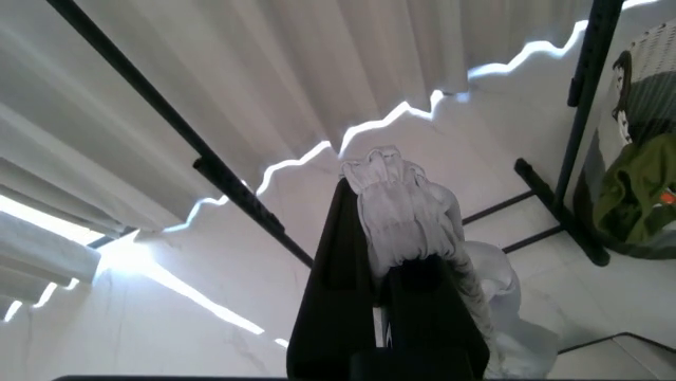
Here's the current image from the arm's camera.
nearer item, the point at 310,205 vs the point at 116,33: The point at 116,33.
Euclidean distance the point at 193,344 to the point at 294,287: 43 cm.
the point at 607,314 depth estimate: 87 cm.
